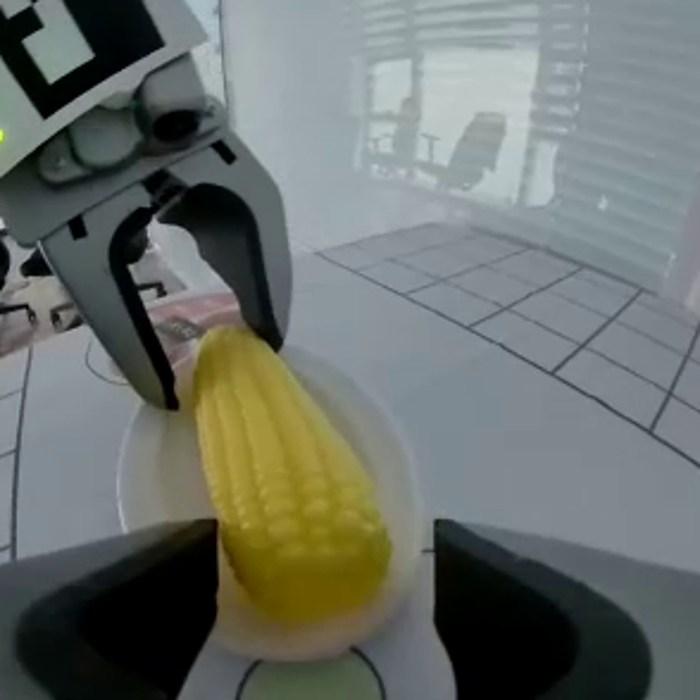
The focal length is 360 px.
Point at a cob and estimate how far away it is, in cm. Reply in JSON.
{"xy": [303, 529], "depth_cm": 8.6}
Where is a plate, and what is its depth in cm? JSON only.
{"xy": [160, 477], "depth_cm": 14.3}
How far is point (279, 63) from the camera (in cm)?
64.4
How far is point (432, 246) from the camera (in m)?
0.395
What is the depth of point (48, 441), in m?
0.174
